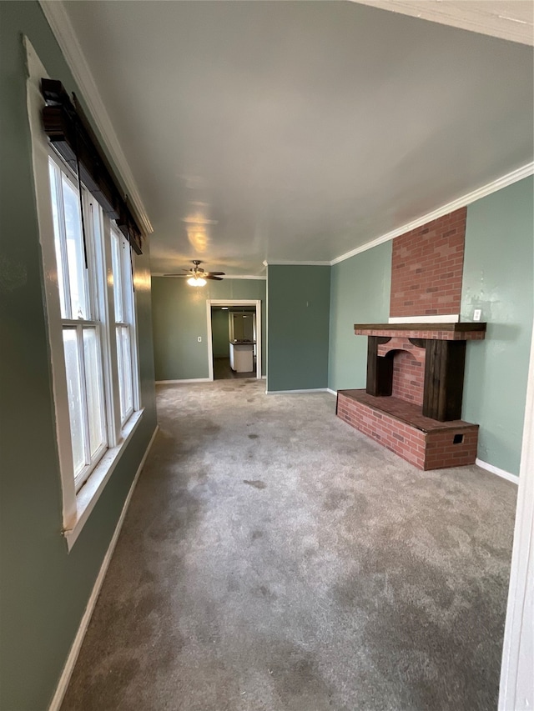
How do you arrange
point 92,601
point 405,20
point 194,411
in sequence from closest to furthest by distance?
point 405,20 < point 92,601 < point 194,411

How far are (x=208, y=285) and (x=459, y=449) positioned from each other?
5.65 m

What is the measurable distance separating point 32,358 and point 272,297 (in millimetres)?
4635

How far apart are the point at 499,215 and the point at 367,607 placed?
10.1 ft

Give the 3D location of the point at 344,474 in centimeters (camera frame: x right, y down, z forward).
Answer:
(70, 109, 260)

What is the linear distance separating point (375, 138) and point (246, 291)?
5.20m

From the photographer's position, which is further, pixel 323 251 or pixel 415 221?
pixel 323 251

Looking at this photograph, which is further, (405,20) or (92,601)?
(92,601)

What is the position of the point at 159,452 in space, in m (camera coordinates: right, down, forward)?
(-1.16, 1.05, 3.09)

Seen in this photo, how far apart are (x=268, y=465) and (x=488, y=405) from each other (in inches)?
84.0

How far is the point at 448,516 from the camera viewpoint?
203 cm

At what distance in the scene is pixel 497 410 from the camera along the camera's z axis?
2.56 metres

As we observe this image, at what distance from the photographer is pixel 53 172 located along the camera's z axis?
50.1 inches

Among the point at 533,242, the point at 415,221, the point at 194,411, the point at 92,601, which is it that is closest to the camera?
the point at 92,601

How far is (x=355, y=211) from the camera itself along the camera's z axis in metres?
3.05

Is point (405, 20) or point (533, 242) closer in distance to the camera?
point (405, 20)

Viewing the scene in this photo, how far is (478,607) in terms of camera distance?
137 cm

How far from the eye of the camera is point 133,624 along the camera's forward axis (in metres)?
1.29

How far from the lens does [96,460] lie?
1668mm

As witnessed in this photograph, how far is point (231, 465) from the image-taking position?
9.20 feet

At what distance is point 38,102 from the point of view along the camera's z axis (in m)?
1.01

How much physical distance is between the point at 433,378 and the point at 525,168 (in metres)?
1.85

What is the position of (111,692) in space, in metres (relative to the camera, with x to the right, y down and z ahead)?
(-0.57, 1.24, 1.05)
